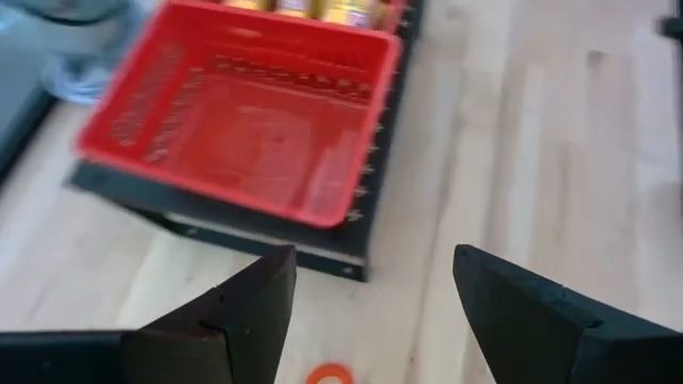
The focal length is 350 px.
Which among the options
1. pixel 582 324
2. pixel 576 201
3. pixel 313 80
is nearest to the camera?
pixel 582 324

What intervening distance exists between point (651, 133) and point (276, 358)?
47.2cm

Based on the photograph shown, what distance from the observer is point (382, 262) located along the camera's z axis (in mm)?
344

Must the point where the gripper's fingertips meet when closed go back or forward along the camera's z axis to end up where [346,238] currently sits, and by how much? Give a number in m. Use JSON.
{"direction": "forward", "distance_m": 0.100}

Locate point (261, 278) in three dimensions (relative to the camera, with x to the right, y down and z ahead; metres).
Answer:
(-0.019, 0.019, 0.078)

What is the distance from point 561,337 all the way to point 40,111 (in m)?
0.58

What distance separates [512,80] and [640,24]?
18.7cm

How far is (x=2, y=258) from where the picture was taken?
0.37m

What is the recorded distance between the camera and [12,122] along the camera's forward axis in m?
0.43

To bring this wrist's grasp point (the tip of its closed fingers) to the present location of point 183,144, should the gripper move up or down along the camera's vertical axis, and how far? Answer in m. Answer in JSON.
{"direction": "up", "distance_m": 0.056}

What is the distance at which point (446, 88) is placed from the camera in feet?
1.36

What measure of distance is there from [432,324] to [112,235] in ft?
1.13

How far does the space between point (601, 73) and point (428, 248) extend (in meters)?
0.30

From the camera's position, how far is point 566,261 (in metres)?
0.34

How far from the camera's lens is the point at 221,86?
10.45 inches

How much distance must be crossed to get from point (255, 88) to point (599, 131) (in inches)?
14.62

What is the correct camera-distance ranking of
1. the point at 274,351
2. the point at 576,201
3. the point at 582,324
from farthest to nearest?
1. the point at 576,201
2. the point at 274,351
3. the point at 582,324

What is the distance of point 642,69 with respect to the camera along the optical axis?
405 millimetres

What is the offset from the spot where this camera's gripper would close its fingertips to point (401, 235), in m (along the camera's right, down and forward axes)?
(0.048, 0.021, 0.244)

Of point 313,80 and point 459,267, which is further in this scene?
point 313,80

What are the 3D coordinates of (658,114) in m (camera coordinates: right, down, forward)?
(0.354, -0.091, 0.385)

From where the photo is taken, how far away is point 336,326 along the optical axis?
1.067 ft

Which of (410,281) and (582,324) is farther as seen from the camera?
(410,281)

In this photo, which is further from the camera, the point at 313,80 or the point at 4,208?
the point at 4,208

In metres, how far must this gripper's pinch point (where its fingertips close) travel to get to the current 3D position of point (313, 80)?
0.18

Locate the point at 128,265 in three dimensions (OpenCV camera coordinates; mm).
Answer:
(-226, 72, 358)

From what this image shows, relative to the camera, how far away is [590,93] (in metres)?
0.40
